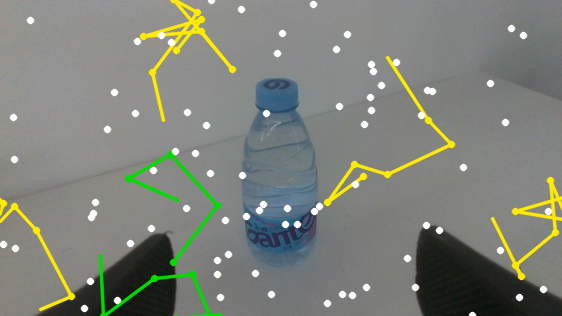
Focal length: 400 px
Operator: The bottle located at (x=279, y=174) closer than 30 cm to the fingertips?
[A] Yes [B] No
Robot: [A] Yes
